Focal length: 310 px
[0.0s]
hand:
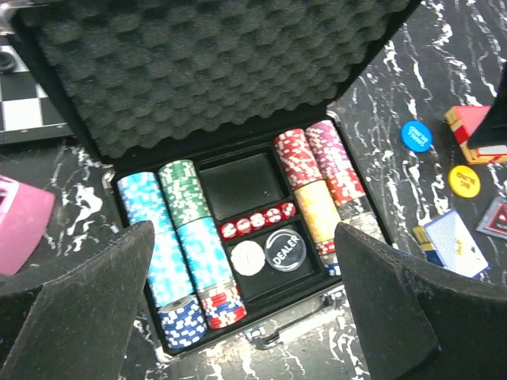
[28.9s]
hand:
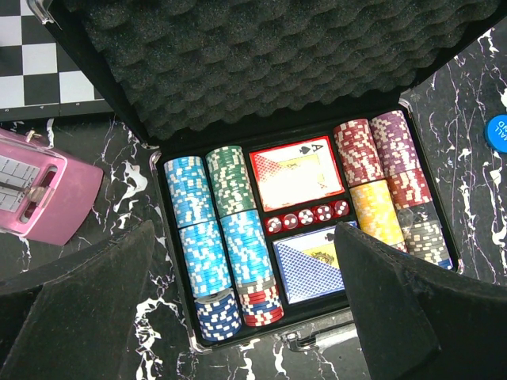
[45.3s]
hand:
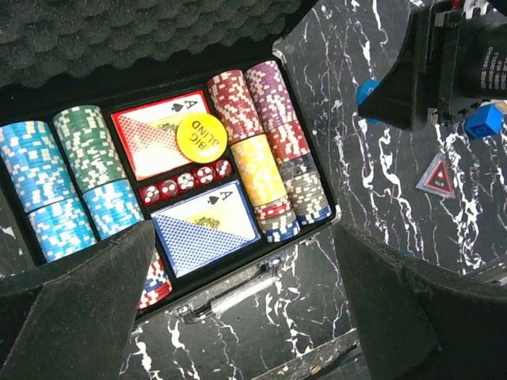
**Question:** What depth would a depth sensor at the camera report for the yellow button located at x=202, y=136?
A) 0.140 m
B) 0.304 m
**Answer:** B)

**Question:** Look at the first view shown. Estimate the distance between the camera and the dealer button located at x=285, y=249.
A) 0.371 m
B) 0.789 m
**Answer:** A)

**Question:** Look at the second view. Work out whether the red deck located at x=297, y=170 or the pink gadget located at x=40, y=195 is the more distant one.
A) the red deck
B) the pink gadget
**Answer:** A)

